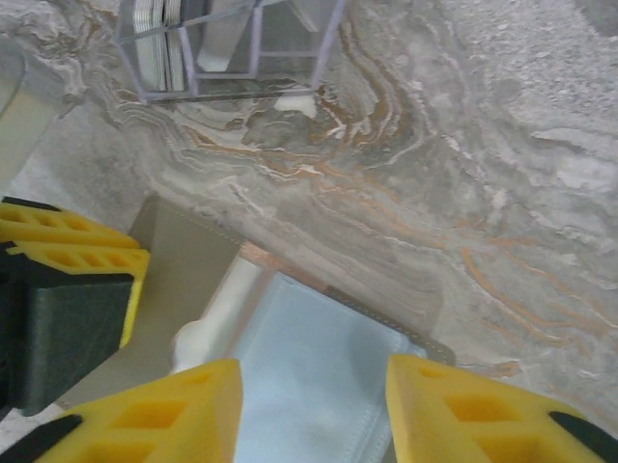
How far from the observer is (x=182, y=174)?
0.623 ft

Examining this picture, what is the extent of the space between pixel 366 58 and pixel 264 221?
0.095 m

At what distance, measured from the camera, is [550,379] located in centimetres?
14.7

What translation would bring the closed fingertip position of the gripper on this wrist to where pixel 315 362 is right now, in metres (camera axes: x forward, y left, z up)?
(0.069, -0.001, -0.021)

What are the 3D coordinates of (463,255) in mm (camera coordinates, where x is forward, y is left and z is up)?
(161, -65, -10)

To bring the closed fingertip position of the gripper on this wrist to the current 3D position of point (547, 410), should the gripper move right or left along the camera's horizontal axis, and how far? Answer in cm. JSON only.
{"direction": "right", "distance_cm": 3.9}

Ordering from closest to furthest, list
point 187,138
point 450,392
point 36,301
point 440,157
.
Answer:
point 450,392 < point 36,301 < point 440,157 < point 187,138

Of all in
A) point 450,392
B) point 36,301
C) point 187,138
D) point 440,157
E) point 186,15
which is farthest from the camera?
point 187,138

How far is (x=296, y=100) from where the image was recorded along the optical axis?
18.7 centimetres

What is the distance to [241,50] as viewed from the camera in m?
0.158

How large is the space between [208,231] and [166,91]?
0.076m

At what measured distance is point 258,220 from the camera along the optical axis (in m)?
0.179

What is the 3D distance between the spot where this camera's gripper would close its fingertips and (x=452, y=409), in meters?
0.034

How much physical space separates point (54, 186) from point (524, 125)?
0.777ft

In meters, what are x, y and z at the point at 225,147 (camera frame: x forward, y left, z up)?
(0.189, 0.042, 0.043)

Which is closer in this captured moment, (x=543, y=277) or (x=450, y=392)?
(x=450, y=392)

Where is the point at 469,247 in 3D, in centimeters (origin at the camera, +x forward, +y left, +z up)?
(16.1, -6.8, -0.7)

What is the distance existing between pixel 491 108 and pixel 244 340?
15.3 centimetres

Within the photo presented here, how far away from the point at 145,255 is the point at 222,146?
0.212ft

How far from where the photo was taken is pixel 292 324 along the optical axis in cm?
16.7

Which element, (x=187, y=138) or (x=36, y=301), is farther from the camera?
(x=187, y=138)

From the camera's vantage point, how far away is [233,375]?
8.5 cm

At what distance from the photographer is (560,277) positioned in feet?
0.501

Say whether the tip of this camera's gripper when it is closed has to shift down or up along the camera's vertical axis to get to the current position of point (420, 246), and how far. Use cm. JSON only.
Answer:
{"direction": "up", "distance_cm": 2.9}

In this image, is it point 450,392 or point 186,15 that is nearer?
point 450,392

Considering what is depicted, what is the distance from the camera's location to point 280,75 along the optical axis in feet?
0.625
